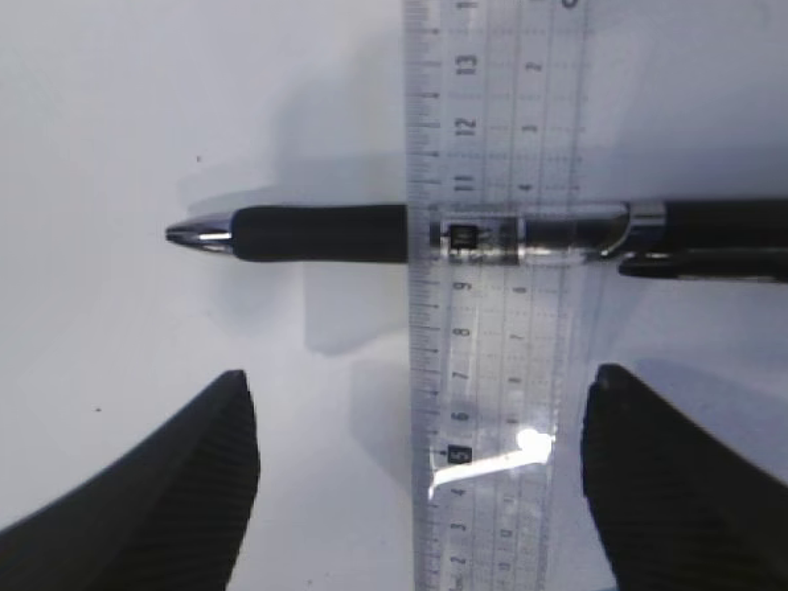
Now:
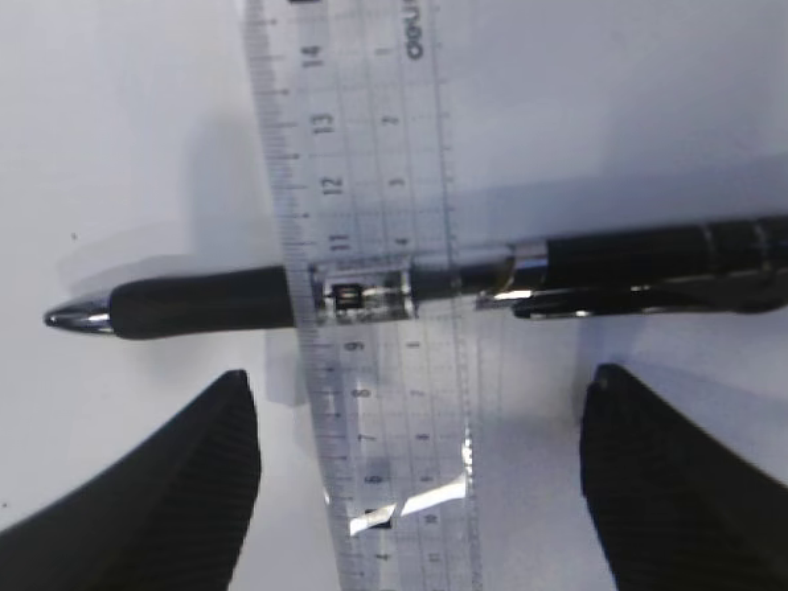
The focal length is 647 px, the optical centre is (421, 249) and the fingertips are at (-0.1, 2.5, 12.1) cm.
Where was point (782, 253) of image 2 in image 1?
out of view
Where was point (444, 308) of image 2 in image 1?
[556, 258]
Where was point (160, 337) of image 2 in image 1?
[278, 262]
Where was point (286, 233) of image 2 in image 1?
[413, 170]
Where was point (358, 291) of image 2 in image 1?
[474, 233]
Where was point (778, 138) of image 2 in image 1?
out of view
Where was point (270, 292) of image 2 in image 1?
[388, 228]
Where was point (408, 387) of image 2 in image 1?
[508, 331]
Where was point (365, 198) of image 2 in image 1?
[496, 142]
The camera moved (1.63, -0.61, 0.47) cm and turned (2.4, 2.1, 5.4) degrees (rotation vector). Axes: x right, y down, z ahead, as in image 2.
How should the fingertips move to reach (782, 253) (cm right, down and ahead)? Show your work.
In image 1: out of view, so can't triangulate
Depth ≈ 10.4 cm
Right of the camera = (x − centre x) × depth ÷ focal length = (782 − 421) × 10.4 ÷ 647 = 5.8 cm
Down from the camera = (y − centre y) × depth ÷ focal length = (253 − 249) × 10.4 ÷ 647 = 0.1 cm
Offset = (right, down, depth) − fingertips = (5.8, 0.1, 10.4) − (-0.1, 2.5, 12.1) = (5.9, -2.4, -1.7) cm
Between the fingers? no
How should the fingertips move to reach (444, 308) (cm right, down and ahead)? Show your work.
In image 1: (556, 258)
Lens distortion: small
With the camera's turn undone = (556, 258) rotated by (-2.4, -2.1, -5.4) degrees = (533, 273)
Shift in x = 533 − 444 = 89 px
Pixels from centre = 533 − 421 = 112 px
Depth = (focal length × move right − pixels from centre × move ahead) ÷ shift = (647 × 1.63 − 112 × 0.47) ÷ 89 = (1054.61 − 52.64) ÷ 89 = 1001.97 ÷ 89 = 11.3 cm
Right of the camera = (x − centre x) × depth ÷ focal length = (444 − 421) × 11.3 ÷ 647 = 0.4 cm
Down from the camera = (y − centre y) × depth ÷ focal length = (308 − 249) × 11.3 ÷ 647 = 1.0 cm
Offset = (right, down, depth) − fingertips = (0.4, 1.0, 11.3) − (-0.1, 2.5, 12.1) = (0.5, -1.5, -0.8) cm
Between the fingers? maybe
